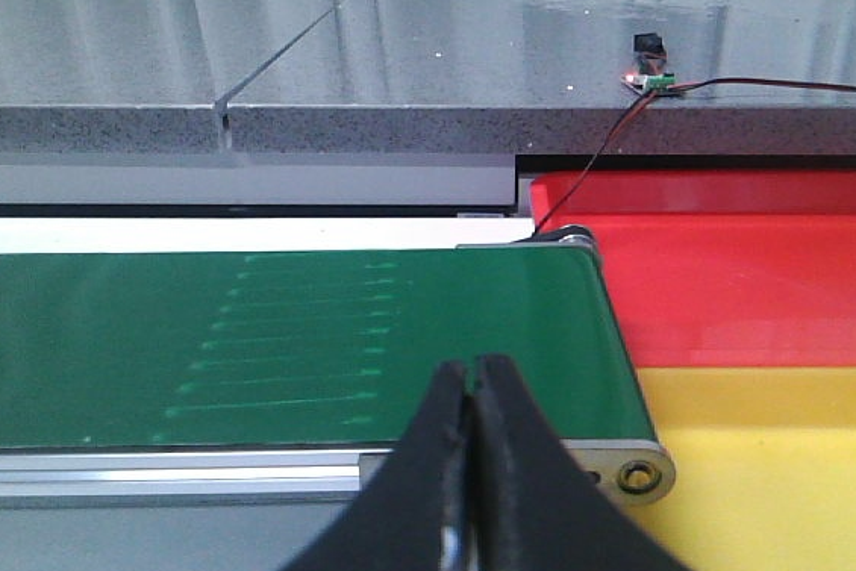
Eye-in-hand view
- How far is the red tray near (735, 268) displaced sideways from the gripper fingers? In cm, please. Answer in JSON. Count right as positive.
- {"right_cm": 18}
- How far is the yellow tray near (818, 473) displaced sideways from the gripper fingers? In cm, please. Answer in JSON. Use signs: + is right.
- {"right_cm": 16}
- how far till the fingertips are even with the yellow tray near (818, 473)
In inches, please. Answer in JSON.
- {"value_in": 7}
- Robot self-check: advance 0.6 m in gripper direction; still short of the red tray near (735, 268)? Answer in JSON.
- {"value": false}
